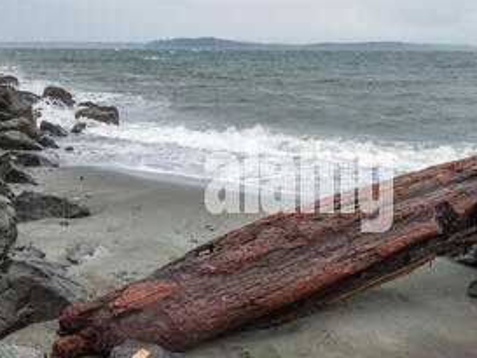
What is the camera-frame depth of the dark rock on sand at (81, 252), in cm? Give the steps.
Opposite edges: (66, 259), (96, 244)
True span parallel to the image plane ≈ 36.6 cm
Span in pixels = √((96 − 66)² + (259 − 244)²) = 34 px
Focal length ≈ 560 px
Depth = focal length × true span ÷ span in pixels = 560 × 36.6 ÷ 34 = 602.8 cm
